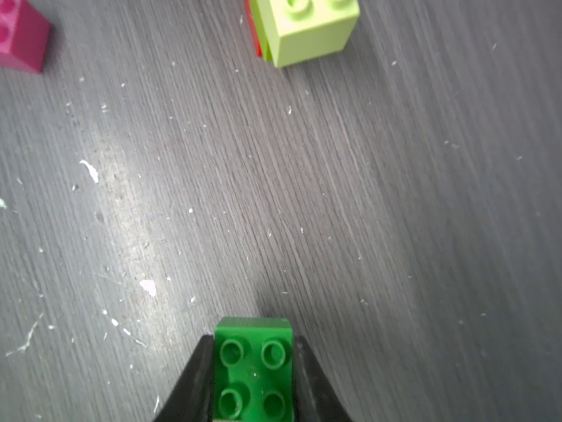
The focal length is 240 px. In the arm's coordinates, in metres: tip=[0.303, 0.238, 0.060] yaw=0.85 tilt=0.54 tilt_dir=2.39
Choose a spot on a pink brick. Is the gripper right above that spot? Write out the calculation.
Pink brick: pixel (1, 30)
Where the gripper would land: (263, 347)
Gap right in the image ≈ -0.142 m
Gap up in the image ≈ 0.144 m
Image right, in the arm's axes = (cos(yaw), sin(yaw)) = (cos(0.85), sin(0.85)) = (0.660, 0.751)
Image up, in the arm's axes = (-sin(yaw), cos(yaw)) = (-0.751, 0.660)
Move = gap right * image right + gap up * image up = -0.142 * (0.660, 0.751) + 0.144 * (-0.751, 0.660) = (-0.202, -0.012) m
New position = tip + move = (0.303, 0.238) + (-0.202, -0.012) = (0.101, 0.226) m
Length of the move = sqrt((-0.202)^2 + (-0.012)^2) = 0.202 m
Lined up (within 0.02 m)? 0.202 >= 0.02, so no
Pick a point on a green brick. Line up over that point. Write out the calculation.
Green brick: pixel (307, 27)
Where the gripper would land: (263, 347)
Gap right in the image ≈ 0.015 m
Gap up in the image ≈ 0.116 m
Image right, in the arm's axes = (cos(yaw), sin(yaw)) = (cos(0.85), sin(0.85)) = (0.660, 0.751)
Image up, in the arm's axes = (-sin(yaw), cos(yaw)) = (-0.751, 0.660)
Move = gap right * image right + gap up * image up = 0.015 * (0.660, 0.751) + 0.116 * (-0.751, 0.660) = (-0.077, 0.088) m
New position = tip + move = (0.303, 0.238) + (-0.077, 0.088) = (0.226, 0.326) m
Length of the move = sqrt((-0.077)^2 + 0.088^2) = 0.117 m
Already lined up (within 0.02 m)? 0.117 >= 0.02, so no
